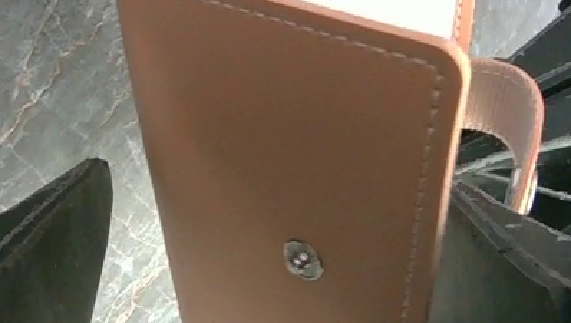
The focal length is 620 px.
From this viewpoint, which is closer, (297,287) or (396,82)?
(396,82)

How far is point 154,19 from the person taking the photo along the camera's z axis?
0.107 m

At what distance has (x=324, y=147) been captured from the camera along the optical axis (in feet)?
0.343

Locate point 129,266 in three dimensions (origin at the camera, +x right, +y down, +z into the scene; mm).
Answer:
(-58, 38, 234)

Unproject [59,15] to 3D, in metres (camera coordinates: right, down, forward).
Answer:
(-0.071, -0.046, 0.188)

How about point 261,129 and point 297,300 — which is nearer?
point 261,129

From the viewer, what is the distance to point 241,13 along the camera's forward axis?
97mm

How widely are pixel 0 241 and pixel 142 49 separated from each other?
0.043 meters

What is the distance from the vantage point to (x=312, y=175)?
0.360ft

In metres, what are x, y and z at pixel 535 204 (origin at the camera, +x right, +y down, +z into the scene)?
(0.079, 0.013, 0.201)

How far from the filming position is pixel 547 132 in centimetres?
16.8

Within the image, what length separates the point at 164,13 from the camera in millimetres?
105

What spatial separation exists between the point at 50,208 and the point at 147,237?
5.16 inches

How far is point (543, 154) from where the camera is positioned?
189mm

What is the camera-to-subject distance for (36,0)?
0.180 m

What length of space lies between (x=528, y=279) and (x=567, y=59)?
0.114 meters

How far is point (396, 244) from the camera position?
108mm

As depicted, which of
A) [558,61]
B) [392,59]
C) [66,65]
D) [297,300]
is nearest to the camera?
[392,59]

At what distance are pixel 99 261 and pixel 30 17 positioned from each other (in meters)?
0.084

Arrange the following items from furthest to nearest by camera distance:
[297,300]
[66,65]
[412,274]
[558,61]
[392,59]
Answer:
[66,65] > [558,61] > [297,300] > [412,274] > [392,59]

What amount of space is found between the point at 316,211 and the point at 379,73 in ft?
0.108

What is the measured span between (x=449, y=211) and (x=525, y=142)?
4.5cm

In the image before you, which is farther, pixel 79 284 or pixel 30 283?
pixel 79 284
